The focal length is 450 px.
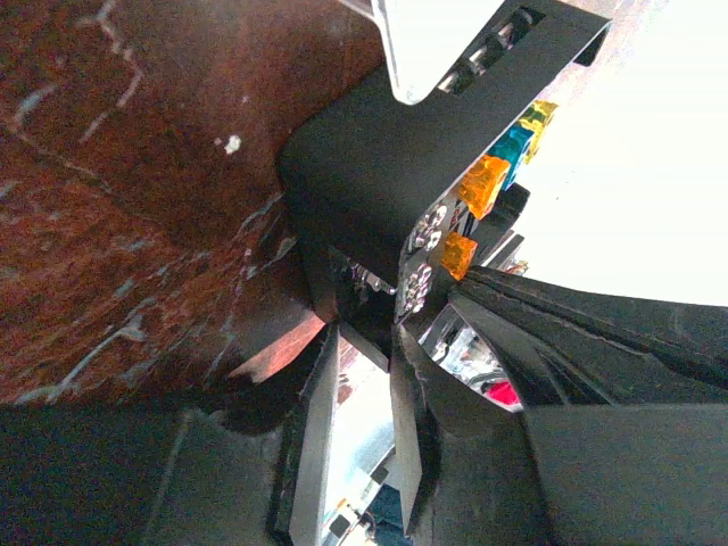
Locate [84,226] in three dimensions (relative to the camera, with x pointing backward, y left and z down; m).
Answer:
(-0.063, 0.040, -0.007)

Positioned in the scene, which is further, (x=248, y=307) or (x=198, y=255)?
(x=248, y=307)

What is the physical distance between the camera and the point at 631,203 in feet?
1.956

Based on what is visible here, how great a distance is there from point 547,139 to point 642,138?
31.9cm

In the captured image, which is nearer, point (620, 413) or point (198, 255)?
point (620, 413)

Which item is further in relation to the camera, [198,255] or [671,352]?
[671,352]

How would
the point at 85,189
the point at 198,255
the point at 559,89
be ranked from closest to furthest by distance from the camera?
the point at 85,189
the point at 198,255
the point at 559,89

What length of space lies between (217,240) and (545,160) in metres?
0.350

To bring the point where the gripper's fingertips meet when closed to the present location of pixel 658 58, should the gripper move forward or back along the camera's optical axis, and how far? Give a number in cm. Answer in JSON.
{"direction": "forward", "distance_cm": 35.7}

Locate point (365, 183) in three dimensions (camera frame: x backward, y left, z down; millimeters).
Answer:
(-81, 0, -17)

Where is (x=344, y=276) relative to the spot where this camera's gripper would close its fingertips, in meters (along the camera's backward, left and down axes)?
(0.031, -0.001, -0.017)

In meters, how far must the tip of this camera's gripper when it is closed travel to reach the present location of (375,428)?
0.355

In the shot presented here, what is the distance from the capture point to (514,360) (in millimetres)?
150

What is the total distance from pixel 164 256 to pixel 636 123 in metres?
0.625

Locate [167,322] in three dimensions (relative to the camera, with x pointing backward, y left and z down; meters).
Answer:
(-0.091, 0.041, 0.010)

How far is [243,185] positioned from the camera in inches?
3.40

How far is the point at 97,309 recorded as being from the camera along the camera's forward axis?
74 millimetres

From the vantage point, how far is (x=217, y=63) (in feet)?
0.215

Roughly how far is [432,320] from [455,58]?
9.7cm

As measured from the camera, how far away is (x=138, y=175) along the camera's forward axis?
0.216 feet

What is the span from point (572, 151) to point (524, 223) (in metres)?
0.102

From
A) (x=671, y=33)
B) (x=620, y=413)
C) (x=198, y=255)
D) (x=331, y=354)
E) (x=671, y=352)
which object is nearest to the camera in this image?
(x=620, y=413)

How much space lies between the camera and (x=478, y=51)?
4.03 inches

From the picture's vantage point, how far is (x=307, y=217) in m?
0.097

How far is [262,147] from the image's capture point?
84 mm

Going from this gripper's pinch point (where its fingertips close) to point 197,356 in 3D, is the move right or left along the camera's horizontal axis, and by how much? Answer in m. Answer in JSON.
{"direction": "left", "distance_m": 0.035}

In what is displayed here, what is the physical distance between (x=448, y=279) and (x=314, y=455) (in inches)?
3.20
